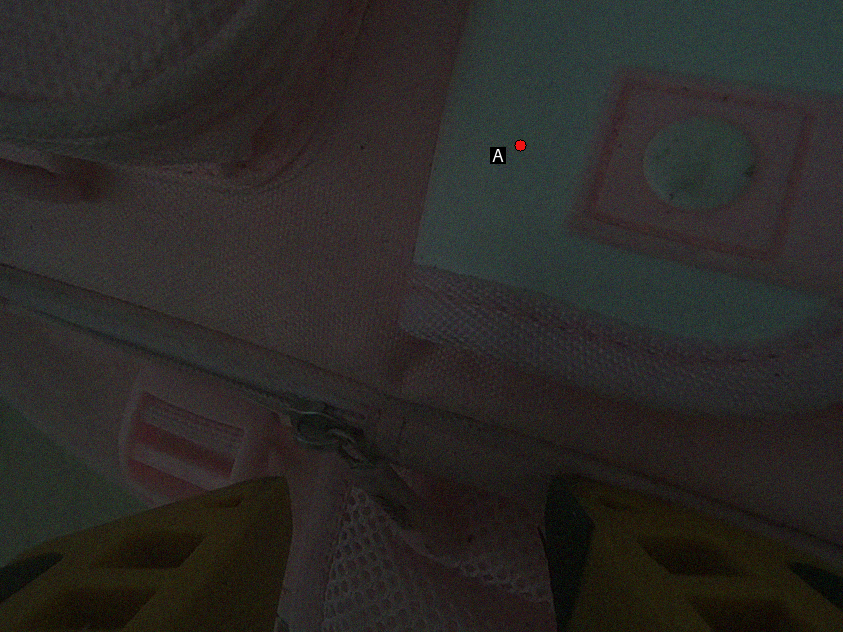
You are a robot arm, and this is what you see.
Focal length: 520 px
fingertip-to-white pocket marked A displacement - right by 1 centimeter, up by 6 centimeters and forward by 1 centimeter
